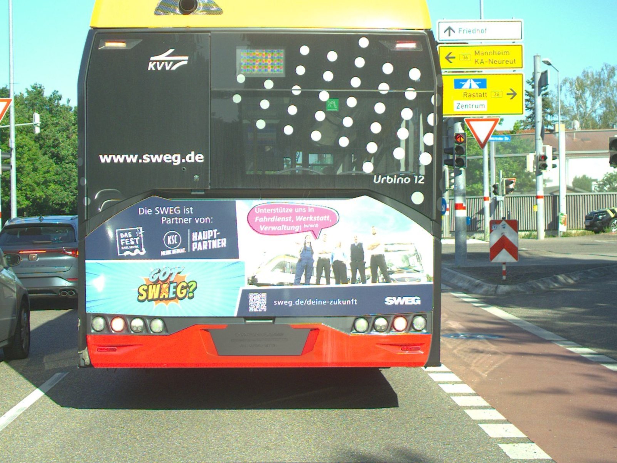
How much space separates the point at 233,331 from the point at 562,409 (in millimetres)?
2730

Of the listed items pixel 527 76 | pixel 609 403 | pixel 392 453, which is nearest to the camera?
pixel 392 453

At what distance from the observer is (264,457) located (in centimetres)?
812

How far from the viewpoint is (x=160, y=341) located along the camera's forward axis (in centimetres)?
909

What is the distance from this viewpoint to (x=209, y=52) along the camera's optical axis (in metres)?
9.03

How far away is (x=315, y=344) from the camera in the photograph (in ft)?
30.0

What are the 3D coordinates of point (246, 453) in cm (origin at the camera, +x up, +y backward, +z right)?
(-138, -826, -39)

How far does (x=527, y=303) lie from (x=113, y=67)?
1275cm

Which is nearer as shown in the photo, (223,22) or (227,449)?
(227,449)

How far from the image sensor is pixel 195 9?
30.9 ft

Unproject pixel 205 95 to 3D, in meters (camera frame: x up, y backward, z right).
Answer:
(0.93, -9.01, -0.70)

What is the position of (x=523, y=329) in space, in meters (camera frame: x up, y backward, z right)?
(-1.22, -16.65, 2.70)

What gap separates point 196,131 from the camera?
9018 millimetres

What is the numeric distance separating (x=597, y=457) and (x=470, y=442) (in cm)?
89

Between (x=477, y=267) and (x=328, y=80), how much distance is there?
19512mm

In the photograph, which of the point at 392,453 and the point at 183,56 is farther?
the point at 183,56

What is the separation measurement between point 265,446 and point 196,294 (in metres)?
1.19

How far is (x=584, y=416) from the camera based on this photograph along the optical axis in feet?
32.1

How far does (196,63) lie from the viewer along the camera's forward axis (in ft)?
29.6

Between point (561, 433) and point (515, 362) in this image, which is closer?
point (561, 433)

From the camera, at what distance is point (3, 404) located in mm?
10331

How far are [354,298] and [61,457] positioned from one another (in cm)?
229

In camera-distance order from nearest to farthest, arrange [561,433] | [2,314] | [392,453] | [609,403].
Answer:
[392,453] → [561,433] → [609,403] → [2,314]
